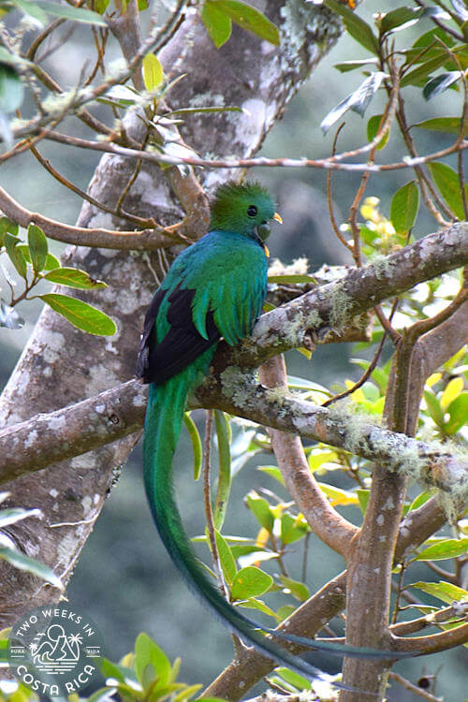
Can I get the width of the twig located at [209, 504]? My estimate is 0.01 metres.
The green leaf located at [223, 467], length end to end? around 0.15 metres
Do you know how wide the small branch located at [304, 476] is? 0.03 metres
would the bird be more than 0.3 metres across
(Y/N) N
